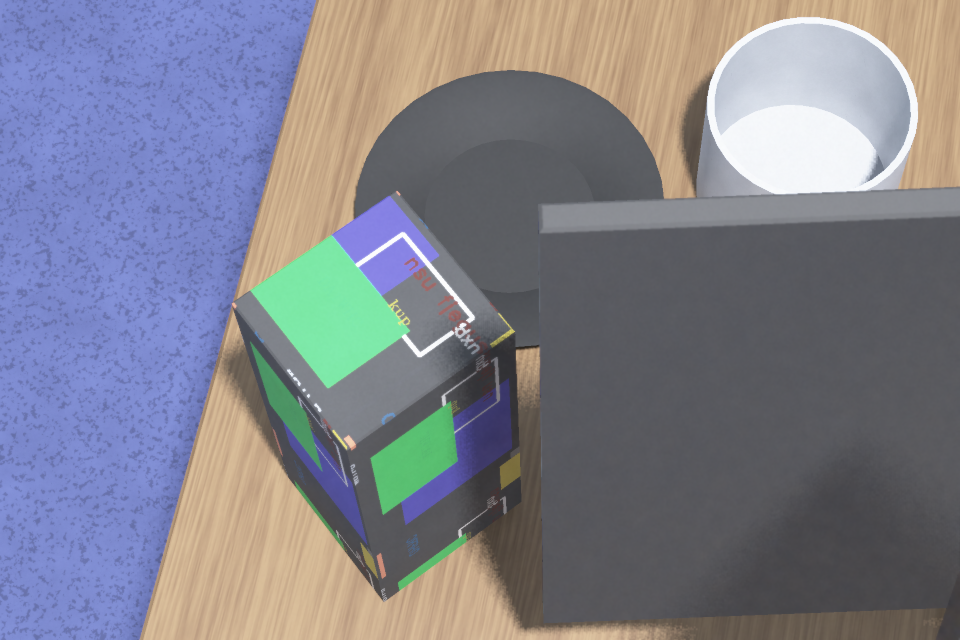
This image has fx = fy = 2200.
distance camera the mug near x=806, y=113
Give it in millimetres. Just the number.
1027

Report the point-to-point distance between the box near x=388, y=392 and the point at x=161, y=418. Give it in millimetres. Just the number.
976

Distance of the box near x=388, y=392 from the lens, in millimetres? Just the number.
778

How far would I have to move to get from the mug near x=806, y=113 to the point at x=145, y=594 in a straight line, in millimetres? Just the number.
819

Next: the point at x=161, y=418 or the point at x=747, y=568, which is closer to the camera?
point at x=747, y=568

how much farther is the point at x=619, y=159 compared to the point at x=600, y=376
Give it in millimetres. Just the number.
389

